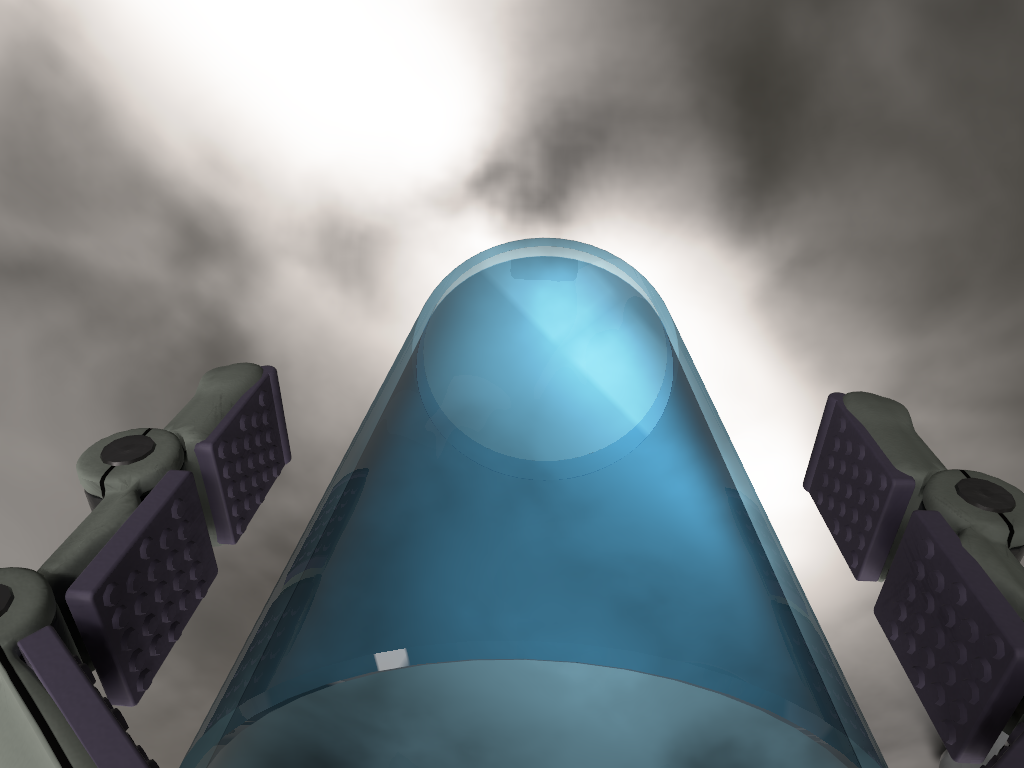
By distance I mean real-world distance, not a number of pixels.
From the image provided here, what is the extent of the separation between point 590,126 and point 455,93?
3.2 cm

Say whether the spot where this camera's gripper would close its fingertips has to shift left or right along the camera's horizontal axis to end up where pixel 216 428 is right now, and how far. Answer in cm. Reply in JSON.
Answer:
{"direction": "left", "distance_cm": 5.7}

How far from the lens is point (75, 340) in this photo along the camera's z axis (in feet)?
0.650

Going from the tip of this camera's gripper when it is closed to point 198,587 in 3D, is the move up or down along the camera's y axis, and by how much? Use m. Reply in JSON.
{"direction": "down", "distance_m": 0.024}

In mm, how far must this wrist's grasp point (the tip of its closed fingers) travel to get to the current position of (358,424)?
87

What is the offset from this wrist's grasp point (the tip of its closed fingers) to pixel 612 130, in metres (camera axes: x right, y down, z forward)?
(0.017, -0.067, 0.022)

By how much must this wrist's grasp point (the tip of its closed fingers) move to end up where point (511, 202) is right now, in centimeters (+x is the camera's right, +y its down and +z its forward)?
(-0.7, -5.3, 3.2)

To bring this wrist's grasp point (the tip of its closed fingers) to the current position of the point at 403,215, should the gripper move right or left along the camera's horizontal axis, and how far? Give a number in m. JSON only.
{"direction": "left", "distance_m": 0.034}

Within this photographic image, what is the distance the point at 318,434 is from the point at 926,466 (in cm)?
16.1

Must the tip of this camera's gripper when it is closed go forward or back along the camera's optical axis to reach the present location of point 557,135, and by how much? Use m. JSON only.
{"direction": "forward", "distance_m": 0.023}

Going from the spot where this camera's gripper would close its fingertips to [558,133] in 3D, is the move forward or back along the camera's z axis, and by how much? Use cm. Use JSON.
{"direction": "forward", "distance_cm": 2.3}

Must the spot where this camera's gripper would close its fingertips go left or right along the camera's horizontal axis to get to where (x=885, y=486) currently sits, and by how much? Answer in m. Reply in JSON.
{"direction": "right", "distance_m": 0.053}

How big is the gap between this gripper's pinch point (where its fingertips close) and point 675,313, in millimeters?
64

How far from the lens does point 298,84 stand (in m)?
0.160

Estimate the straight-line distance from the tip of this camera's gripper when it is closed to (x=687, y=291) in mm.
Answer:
65

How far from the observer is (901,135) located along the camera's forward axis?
0.159 metres

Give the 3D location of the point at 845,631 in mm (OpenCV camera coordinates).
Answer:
(117, 87, 242)

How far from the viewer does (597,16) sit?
0.492 ft

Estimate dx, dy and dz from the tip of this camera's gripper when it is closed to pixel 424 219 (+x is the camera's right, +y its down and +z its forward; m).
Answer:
(-0.029, -0.050, 0.035)

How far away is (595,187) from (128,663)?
0.444 feet
